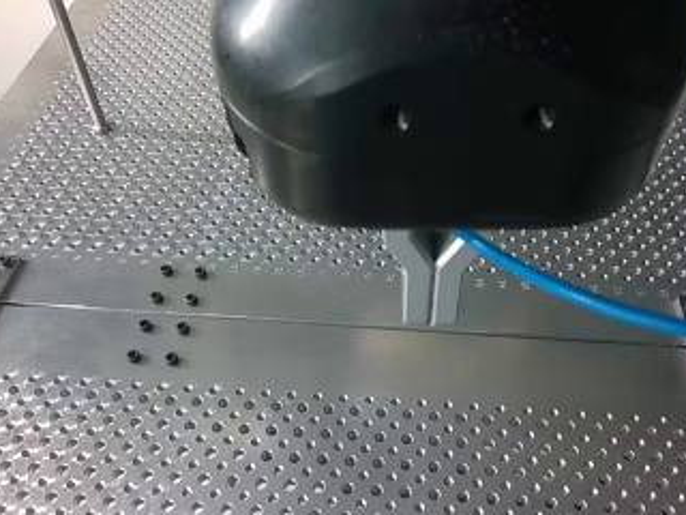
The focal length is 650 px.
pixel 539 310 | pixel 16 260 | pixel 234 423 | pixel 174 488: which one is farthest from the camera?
pixel 16 260

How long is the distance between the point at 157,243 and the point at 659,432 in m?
0.451

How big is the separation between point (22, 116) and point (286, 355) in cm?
44.1

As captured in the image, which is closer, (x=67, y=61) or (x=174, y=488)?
(x=174, y=488)

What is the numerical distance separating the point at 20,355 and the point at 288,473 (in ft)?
0.789

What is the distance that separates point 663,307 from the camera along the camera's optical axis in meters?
0.545

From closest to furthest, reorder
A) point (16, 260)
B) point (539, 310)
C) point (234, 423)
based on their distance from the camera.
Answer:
point (234, 423)
point (539, 310)
point (16, 260)

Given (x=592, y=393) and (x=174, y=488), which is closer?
(x=174, y=488)

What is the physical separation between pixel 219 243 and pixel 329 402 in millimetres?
197

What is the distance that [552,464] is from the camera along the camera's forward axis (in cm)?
45.4

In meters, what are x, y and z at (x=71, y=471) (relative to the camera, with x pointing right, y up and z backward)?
(-0.189, -0.149, -0.465)

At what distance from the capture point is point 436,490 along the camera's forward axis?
44.6 cm

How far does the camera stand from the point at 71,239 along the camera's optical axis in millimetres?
617

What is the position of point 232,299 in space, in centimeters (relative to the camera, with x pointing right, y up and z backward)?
(-9.4, -3.6, -56.4)

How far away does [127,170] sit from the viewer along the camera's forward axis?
680 millimetres

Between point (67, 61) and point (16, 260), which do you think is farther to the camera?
point (67, 61)

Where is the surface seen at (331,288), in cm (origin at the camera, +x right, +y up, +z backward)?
(-1.0, -2.7, -57.0)

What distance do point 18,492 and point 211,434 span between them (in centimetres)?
13.1

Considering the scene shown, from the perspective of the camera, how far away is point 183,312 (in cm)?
55.7

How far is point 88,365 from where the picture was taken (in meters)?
0.523

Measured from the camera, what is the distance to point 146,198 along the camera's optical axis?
2.142 ft

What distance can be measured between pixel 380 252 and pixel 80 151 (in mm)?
341

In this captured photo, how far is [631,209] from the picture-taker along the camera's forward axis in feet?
2.054
